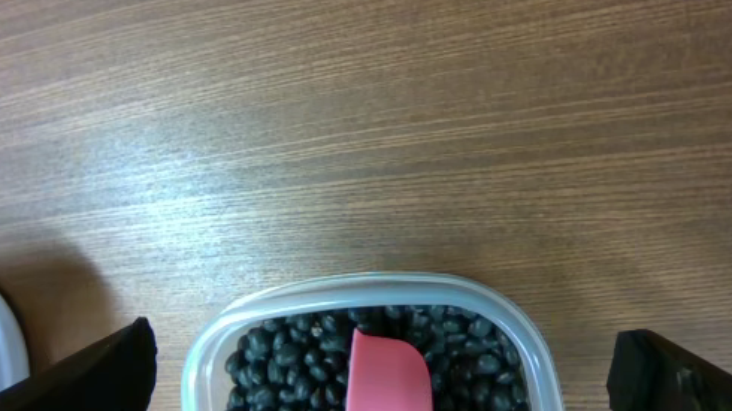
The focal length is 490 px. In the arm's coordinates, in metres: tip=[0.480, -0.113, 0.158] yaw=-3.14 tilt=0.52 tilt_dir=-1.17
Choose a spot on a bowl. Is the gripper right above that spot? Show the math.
Bowl: pixel (377, 287)
Spot straight below the gripper: (446, 274)
Gap right in the picture ≈ -0.028 m
Gap up in the picture ≈ -0.007 m
Picture right, in the arm's axes = (cos(yaw), sin(yaw)) = (cos(-3.14), sin(-3.14)) = (-1.000, -0.002)
Picture up, in the arm's axes = (-sin(yaw), cos(yaw)) = (0.002, -1.000)
Move = gap right * picture right + gap up * picture up = -0.028 * (-1.000, -0.002) + (-0.007) * (0.002, -1.000) = (0.028, 0.007) m
Goal = tip + move = (0.480, -0.113) + (0.028, 0.007) = (0.508, -0.106) m
Length of the move = sqrt(0.028^2 + 0.007^2) = 0.029 m
Lined up (within 0.02 m)? 0.029 >= 0.02, so no
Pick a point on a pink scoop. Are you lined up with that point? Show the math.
Pink scoop: pixel (390, 389)
Spot straight below the gripper: (446, 274)
Gap right in the picture ≈ -0.021 m
Gap up in the picture ≈ -0.047 m
Picture right, in the arm's axes = (cos(yaw), sin(yaw)) = (cos(-3.14), sin(-3.14)) = (-1.000, -0.002)
Picture up, in the arm's axes = (-sin(yaw), cos(yaw)) = (0.002, -1.000)
Move = gap right * picture right + gap up * picture up = -0.021 * (-1.000, -0.002) + (-0.047) * (0.002, -1.000) = (0.021, 0.047) m
Goal = tip + move = (0.480, -0.113) + (0.021, 0.047) = (0.501, -0.066) m
Length of the move = sqrt(0.021^2 + 0.047^2) = 0.051 m
Lined up (within 0.02 m)? 0.051 >= 0.02, so no
